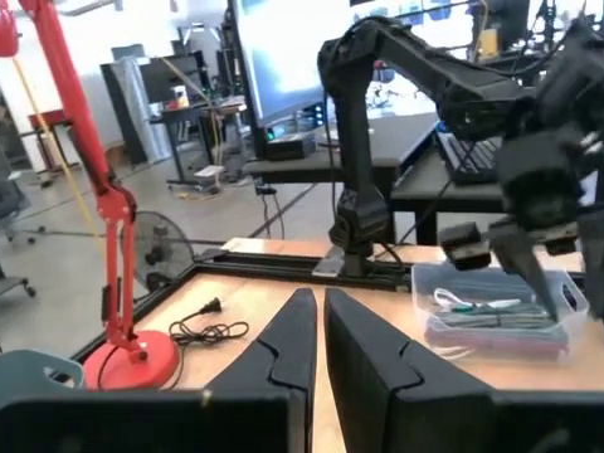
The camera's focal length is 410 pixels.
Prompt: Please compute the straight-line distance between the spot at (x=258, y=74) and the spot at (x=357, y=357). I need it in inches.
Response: 41.2 in.

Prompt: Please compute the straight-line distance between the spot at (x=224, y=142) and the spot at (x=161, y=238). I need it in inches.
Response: 116.3 in.

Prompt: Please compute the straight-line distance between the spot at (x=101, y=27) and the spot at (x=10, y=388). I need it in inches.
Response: 241.9 in.

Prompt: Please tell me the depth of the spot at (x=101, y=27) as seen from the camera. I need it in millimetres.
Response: 5368 mm.

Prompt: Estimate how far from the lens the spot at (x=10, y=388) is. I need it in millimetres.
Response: 498 mm.

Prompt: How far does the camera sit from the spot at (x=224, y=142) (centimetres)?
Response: 518.5 cm.

